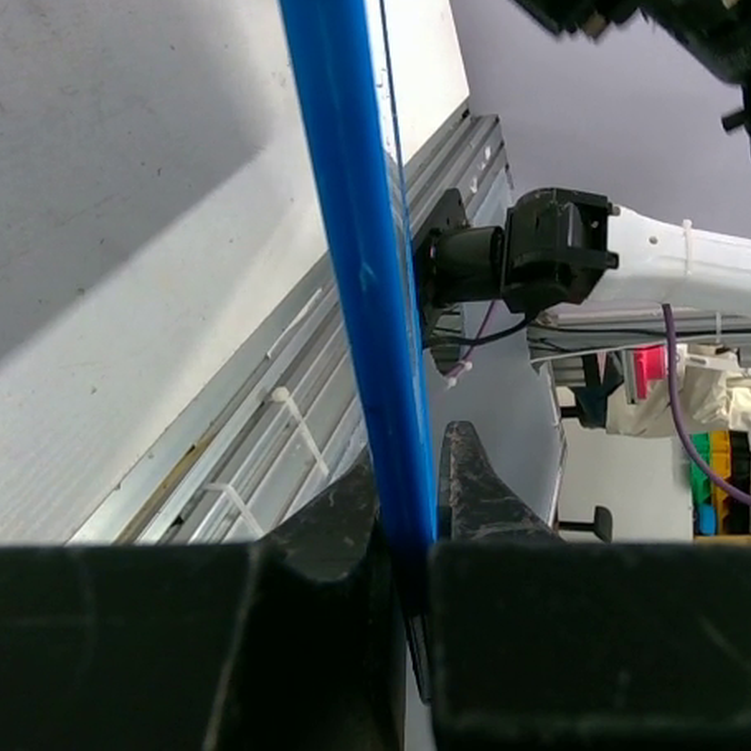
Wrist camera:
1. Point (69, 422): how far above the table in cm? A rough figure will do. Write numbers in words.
Zero centimetres.
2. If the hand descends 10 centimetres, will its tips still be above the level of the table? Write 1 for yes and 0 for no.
1.
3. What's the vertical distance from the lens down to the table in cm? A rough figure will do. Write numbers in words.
Twenty-two centimetres.
